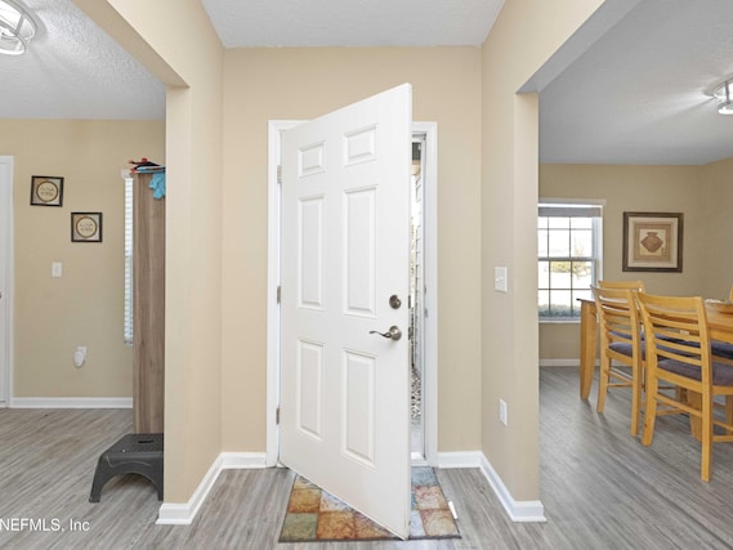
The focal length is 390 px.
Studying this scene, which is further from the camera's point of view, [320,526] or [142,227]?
[142,227]

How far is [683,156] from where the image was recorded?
4.44 metres

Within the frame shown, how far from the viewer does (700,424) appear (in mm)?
2683

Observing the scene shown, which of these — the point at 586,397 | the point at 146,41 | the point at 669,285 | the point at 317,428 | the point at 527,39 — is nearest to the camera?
the point at 146,41

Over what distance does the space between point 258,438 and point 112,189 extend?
252 centimetres

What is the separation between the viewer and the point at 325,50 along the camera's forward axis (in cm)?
238

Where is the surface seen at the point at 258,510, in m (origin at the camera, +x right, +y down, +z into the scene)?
(-0.54, 1.18, 1.93)

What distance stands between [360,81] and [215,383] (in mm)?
2009

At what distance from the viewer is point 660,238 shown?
481 cm

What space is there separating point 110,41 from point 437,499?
3104 millimetres

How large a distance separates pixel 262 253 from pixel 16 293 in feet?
8.50

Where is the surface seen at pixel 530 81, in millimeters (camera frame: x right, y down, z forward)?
(751, -890, 1800)

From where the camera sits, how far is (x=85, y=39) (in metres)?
2.16

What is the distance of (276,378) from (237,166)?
51.7 inches

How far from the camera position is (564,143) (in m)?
4.01

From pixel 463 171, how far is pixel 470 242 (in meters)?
0.44

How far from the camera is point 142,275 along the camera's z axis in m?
2.26

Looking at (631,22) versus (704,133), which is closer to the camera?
(631,22)

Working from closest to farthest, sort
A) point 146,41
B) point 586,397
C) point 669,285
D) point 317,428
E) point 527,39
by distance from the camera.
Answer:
point 146,41 → point 527,39 → point 317,428 → point 586,397 → point 669,285

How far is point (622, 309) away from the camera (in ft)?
10.3

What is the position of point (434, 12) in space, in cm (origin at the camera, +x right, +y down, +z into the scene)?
(36, -140, 207)

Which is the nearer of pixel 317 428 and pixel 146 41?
pixel 146 41

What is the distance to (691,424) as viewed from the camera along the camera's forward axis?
2847mm
